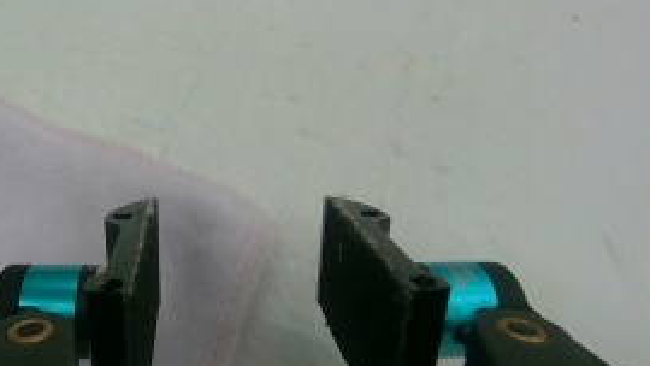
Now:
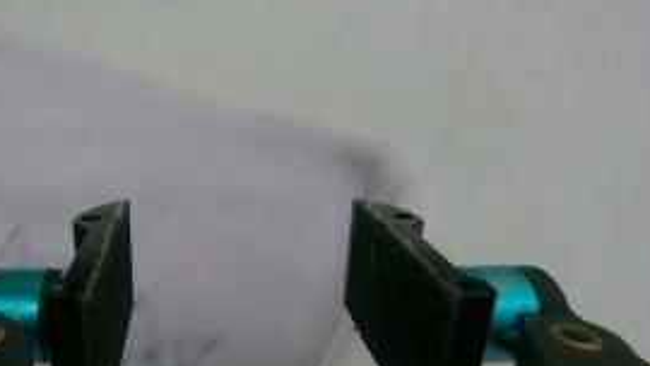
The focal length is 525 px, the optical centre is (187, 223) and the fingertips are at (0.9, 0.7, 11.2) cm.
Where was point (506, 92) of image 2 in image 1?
[463, 72]
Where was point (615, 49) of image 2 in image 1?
[589, 7]
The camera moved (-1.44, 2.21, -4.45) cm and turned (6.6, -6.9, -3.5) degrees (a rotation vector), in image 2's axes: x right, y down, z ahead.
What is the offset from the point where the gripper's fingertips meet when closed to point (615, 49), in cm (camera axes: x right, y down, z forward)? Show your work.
In image 1: (589, 7)
Lens distortion: small
With the camera's turn undone = (589, 7) rotated by (-6.6, 6.9, 3.5) degrees = (693, 84)
Shift in x = 693 - 615 = 78 px
Pixels from centre = 693 - 187 = 506 px
Depth = (focal length × move right - pixels from centre × move ahead) / shift = (525 × (-1.44) - 506 × (-4.45)) / 78 = (-756 - (-2251.7)) / 78 = 1495.7 / 78 = 19.2 cm
Right of the camera = (x - centre x) × depth / focal length = (615 - 187) × 19.2 / 525 = 15.7 cm
Down from the camera = (y - centre y) × depth / focal length = (49 - 223) × 19.2 / 525 = -6.4 cm
Offset = (right, down, depth) - fingertips = (15.7, -6.4, 19.2) - (0.9, 0.7, 11.2) = (14.8, -7.1, 8.0) cm
Is that point where the fingertips would close? no
